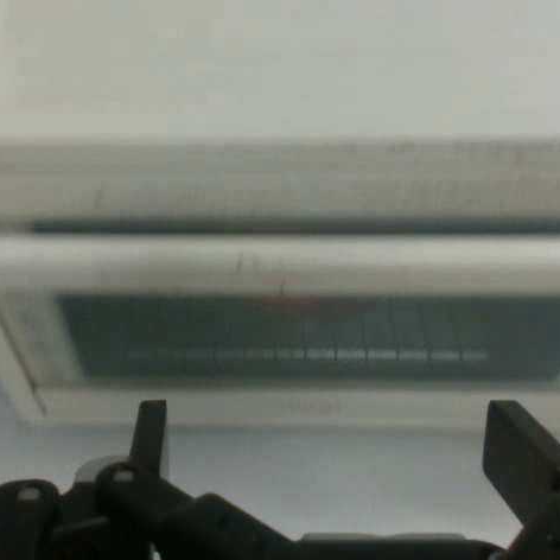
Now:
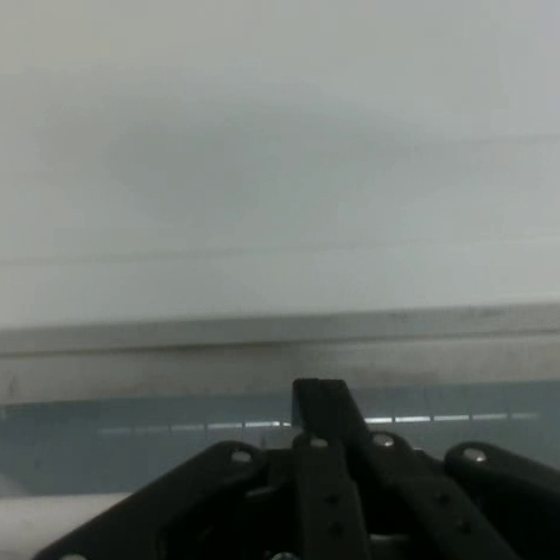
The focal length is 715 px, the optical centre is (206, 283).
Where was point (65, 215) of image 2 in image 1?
[142, 85]
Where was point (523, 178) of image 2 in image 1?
[443, 74]
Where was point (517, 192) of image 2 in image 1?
[438, 81]
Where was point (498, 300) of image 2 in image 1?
[420, 139]
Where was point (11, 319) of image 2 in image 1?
[106, 139]
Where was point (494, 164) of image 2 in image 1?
[425, 66]
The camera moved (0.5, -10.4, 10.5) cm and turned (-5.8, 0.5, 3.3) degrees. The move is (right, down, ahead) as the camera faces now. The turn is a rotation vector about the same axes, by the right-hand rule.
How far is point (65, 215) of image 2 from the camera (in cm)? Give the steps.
Same point in image 1: (142, 85)
Lens distortion: small
With the camera's turn undone = (142, 85) rotated by (5.8, -0.5, -3.3) degrees = (120, 9)
Shift in y = 9 - 215 = -206 px
Pixels from centre = 9 - 283 = -274 px
Depth = (focal length * move down - pixels from centre * move ahead) / shift = (715 * (-10.4) - (-274) * 10.5) / (-206) = (-7436 - (-2877)) / (-206) = -4559 / (-206) = 22.1 cm
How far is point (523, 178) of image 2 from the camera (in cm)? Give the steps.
Same point in image 1: (443, 74)
Lens distortion: small
With the camera's turn undone = (443, 74) rotated by (5.8, -0.5, -3.3) degrees = (430, -20)
Shift in y = -20 - 178 = -198 px
Pixels from centre = -20 - 283 = -303 px
Depth = (focal length * move down - pixels from centre * move ahead) / shift = (715 * (-10.4) - (-303) * 10.5) / (-198) = (-7436 - (-3181.5)) / (-198) = -4254.5 / (-198) = 21.5 cm
